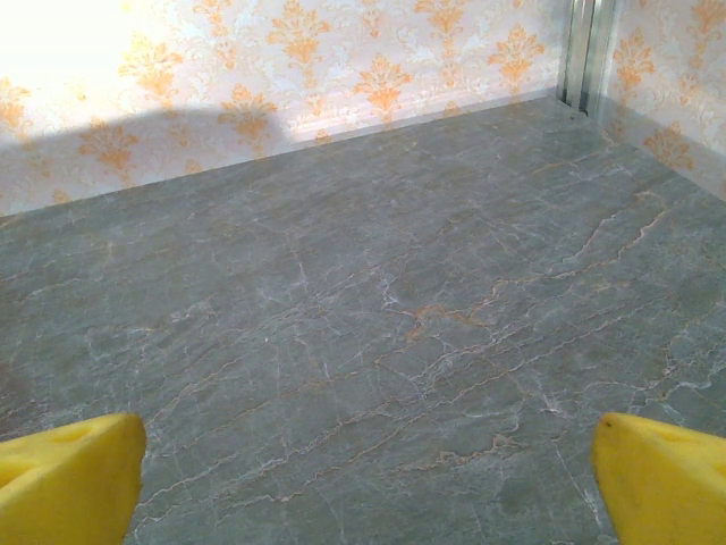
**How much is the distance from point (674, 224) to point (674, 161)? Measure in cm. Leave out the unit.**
15.6

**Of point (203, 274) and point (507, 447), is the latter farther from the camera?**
No

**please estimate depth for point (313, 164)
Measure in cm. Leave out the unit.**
41.6

